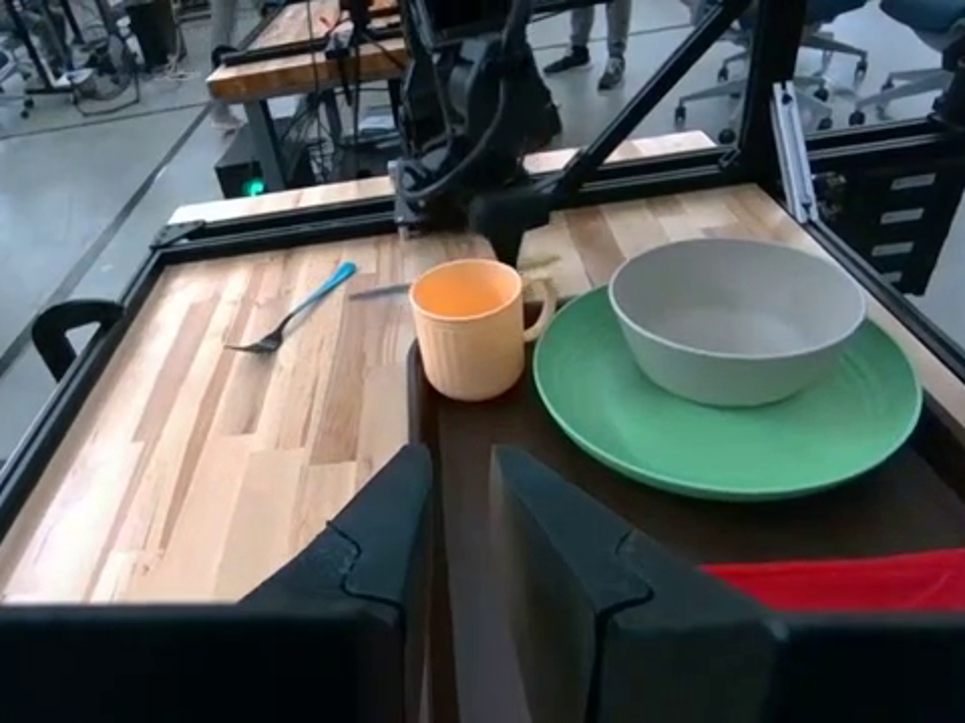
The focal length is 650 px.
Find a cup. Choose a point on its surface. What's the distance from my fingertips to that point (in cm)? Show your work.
Where the fingertips would meet: at (468, 480), depth: about 11.0 cm
Cup: at (469, 294), depth: about 53.4 cm
Ahead = object depth - fingertip depth = 53.4 - 11.0 = 42.4 cm
Right of the fingertips: about 4.0 cm
Down from the fingertips: about -7.9 cm
Distance = sqrt(ahead^2 + right^2 + down^2) = sqrt(42.4^2 + 4.0^2 + (-7.9)^2) = 43.3 cm
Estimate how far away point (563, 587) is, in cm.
7.2
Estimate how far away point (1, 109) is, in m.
5.292
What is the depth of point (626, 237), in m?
0.706
